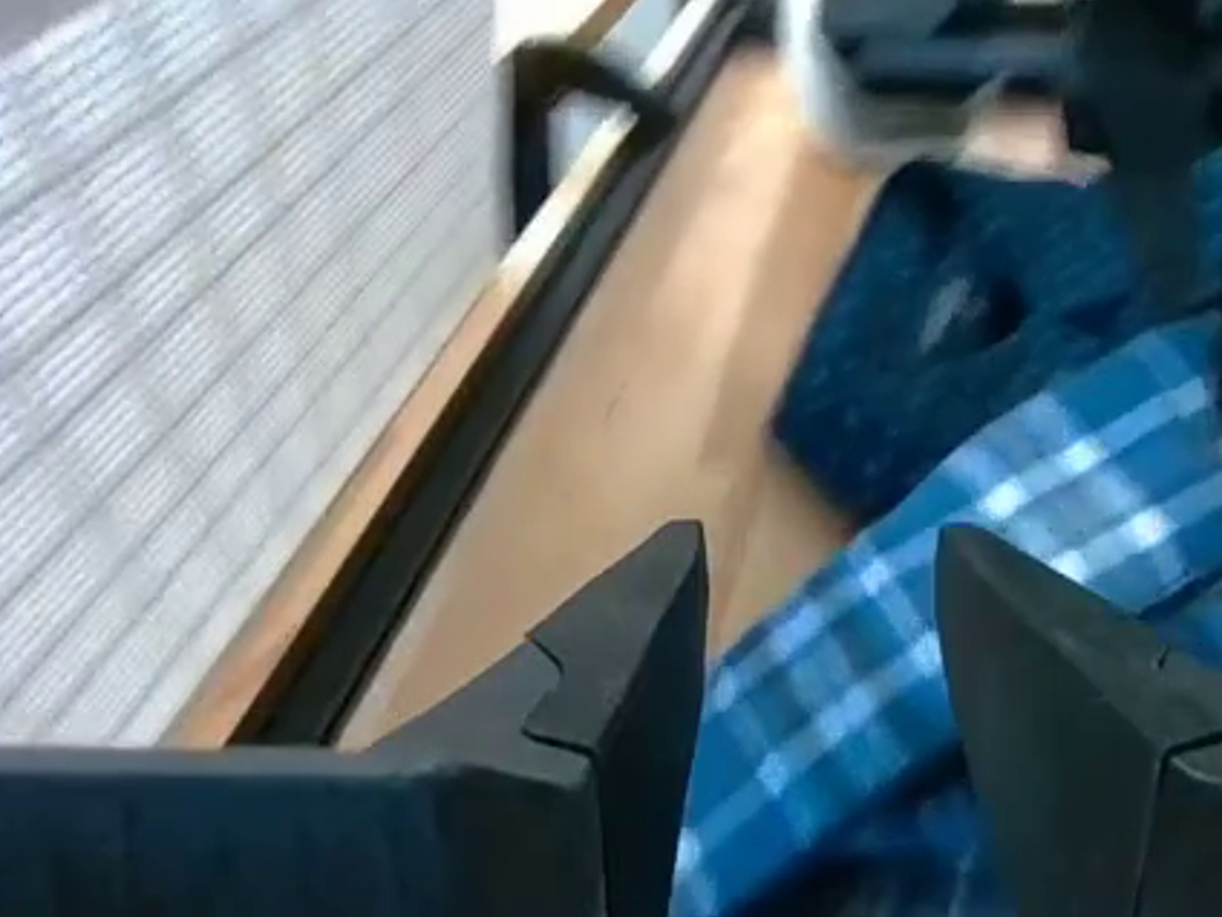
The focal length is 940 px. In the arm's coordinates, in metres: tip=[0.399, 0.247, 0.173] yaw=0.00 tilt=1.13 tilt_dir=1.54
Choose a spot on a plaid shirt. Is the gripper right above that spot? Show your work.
Plaid shirt: pixel (834, 736)
Going straight down, the gripper lands at: (769, 879)
Gap right in the picture ≈ 0.013 m
Gap up in the picture ≈ 0.021 m
Picture right, in the arm's axes = (cos(yaw), sin(yaw)) = (cos(0.00), sin(0.00)) = (1.000, 0.000)
Picture up, in the arm's axes = (-sin(yaw), cos(yaw)) = (0.000, 1.000)
Move = gap right · picture right + gap up · picture up = 0.013 · (1.000, 0.000) + 0.021 · (0.000, 1.000) = (0.013, 0.021) m
Target = tip + move = (0.399, 0.247) + (0.013, 0.021) = (0.412, 0.268) m
Distance to move = √(0.013² + 0.021²) = 0.025 m
Lined up (within 0.02 m)? 0.025 ≥ 0.02, so no
